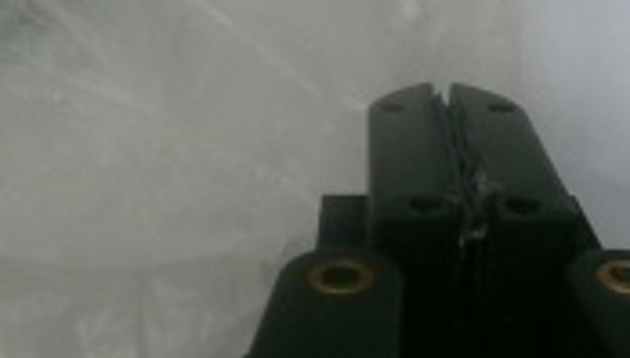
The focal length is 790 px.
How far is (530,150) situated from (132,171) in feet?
0.33

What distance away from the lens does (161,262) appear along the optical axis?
0.532 ft

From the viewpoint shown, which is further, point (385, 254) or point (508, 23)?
point (508, 23)

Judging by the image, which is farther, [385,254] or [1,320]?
[1,320]

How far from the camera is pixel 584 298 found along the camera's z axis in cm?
7.0

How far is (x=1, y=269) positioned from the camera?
0.17 meters

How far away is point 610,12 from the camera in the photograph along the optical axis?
0.518 feet

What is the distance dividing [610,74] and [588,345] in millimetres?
99

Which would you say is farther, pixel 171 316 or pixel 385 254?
pixel 171 316

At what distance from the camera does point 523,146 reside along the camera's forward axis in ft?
0.30

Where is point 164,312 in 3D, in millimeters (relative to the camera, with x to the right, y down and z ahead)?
(-28, 25, 155)

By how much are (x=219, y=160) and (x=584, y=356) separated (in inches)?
4.20

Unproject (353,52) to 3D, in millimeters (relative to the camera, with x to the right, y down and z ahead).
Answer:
(8, -27, 164)

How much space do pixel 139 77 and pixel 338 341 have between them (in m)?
0.12

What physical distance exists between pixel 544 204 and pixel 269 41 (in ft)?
0.33

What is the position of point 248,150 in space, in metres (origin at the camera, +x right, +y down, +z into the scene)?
(-0.014, -0.006, 0.164)

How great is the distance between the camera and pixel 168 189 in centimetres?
16.5

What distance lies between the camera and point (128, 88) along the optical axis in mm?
172

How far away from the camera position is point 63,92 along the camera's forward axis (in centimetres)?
17.5

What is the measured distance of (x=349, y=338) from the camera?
6.6 centimetres
